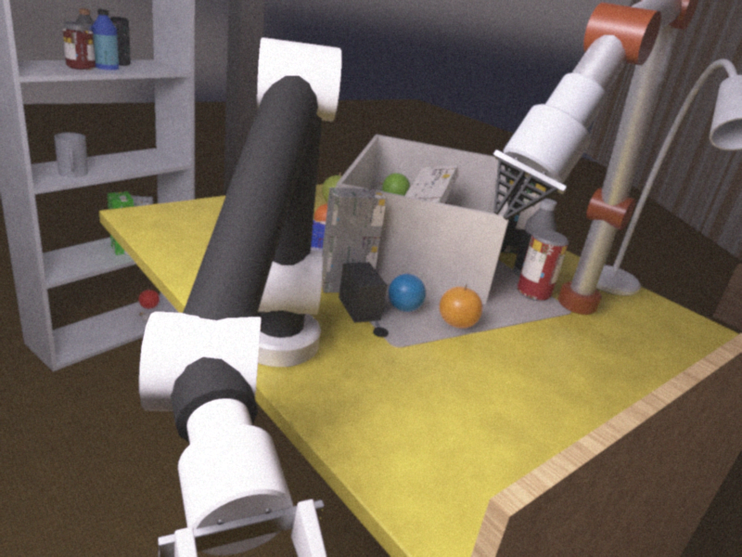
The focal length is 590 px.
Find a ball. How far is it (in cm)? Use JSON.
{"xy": [406, 292], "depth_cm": 96.1}
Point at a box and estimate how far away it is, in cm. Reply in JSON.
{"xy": [351, 231], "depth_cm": 97.5}
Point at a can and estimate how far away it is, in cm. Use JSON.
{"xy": [542, 265], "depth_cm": 106.9}
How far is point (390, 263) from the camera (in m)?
1.06
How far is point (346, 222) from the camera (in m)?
0.96
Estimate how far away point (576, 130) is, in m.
0.61
